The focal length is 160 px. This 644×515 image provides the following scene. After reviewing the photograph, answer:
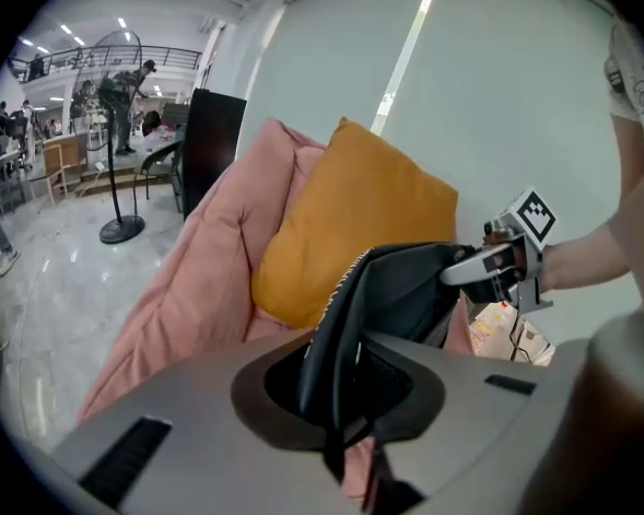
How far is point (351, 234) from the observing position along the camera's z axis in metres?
0.31

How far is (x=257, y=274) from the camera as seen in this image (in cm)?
35.3

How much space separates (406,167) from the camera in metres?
0.32

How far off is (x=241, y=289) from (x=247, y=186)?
21.5 centimetres

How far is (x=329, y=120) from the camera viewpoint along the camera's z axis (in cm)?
80.7

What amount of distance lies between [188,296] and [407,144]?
35.84 inches

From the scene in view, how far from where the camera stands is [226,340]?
9.77 inches

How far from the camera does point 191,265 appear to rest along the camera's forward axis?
0.23m

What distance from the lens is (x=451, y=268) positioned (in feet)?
0.56

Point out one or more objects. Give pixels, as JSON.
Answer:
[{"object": "standing fan", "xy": [120, 230]}, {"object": "black strap", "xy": [346, 319]}]

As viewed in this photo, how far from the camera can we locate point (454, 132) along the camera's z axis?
453 mm

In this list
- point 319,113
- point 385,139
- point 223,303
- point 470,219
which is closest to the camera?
point 223,303

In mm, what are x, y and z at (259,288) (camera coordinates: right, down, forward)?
(-135, 67, 347)

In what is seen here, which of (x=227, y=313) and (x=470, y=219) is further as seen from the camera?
(x=470, y=219)

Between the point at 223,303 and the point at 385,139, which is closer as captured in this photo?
the point at 223,303

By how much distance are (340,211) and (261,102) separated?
69.56 inches

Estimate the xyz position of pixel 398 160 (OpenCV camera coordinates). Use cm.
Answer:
(17.4, -22.3, 31.9)

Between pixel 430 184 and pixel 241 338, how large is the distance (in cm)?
53.8
